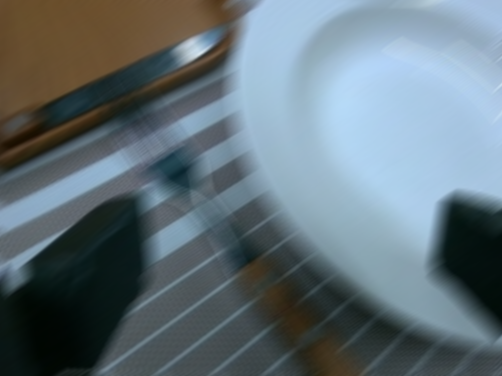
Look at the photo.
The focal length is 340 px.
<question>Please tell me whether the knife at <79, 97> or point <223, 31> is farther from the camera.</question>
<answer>point <223, 31></answer>
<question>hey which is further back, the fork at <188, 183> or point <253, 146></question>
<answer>the fork at <188, 183></answer>
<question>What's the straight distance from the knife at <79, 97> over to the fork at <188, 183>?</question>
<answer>6.7 centimeters</answer>
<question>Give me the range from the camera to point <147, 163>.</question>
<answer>16.1 centimeters</answer>
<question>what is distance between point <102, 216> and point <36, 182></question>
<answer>9.6 centimeters</answer>
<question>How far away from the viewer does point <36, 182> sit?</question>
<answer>15.4 centimeters</answer>
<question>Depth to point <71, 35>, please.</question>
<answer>18.3 centimeters</answer>
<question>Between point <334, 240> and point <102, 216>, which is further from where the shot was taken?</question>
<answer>point <334, 240></answer>
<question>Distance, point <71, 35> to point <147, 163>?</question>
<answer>8.7 centimeters</answer>
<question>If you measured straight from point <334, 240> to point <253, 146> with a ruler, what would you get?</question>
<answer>4.8 centimeters</answer>
